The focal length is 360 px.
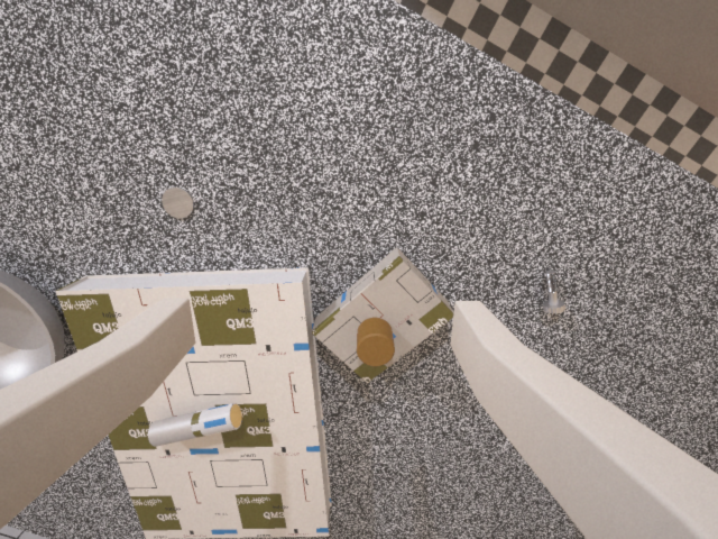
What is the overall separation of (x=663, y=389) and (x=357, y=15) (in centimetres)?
36.4

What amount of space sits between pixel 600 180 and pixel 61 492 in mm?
538

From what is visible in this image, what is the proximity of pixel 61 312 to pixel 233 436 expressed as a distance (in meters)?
0.166

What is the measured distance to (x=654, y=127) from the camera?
35.22 inches

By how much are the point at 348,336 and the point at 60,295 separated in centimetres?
19.7

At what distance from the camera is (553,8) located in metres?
0.786

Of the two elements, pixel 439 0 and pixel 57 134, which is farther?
pixel 439 0

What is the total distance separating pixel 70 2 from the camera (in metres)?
0.210

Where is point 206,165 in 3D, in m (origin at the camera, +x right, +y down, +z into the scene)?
(-0.102, -0.069, 0.240)

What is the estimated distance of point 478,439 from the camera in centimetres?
31.8

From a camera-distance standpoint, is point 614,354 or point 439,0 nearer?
point 614,354

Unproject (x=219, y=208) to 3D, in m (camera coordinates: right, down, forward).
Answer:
(-0.097, -0.043, 0.250)

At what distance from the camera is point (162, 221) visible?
0.834ft

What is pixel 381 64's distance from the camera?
218mm

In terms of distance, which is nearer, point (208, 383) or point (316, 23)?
point (316, 23)

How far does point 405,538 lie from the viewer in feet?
1.194

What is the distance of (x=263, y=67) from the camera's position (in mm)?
220
